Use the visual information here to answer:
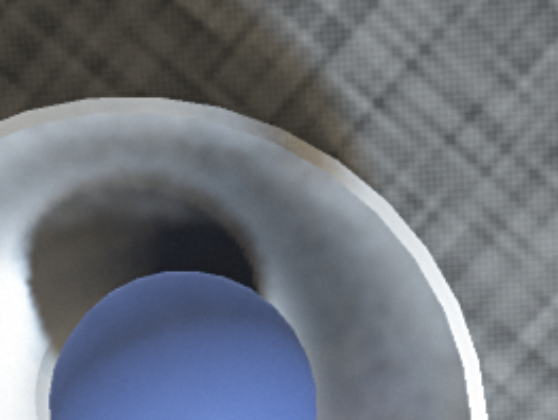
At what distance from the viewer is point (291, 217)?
0.207 meters

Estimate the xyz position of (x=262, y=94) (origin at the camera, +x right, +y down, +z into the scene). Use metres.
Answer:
(-0.004, -0.028, 0.222)

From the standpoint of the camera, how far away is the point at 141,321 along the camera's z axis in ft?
0.567

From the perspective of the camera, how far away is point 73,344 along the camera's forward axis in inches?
7.06

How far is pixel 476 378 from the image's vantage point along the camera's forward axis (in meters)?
0.186

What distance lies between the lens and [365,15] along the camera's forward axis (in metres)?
0.222

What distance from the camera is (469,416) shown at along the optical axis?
0.614 feet

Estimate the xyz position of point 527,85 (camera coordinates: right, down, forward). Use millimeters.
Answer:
(59, -29, 226)

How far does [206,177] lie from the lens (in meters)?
0.205

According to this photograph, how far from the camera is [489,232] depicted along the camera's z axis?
0.228 metres
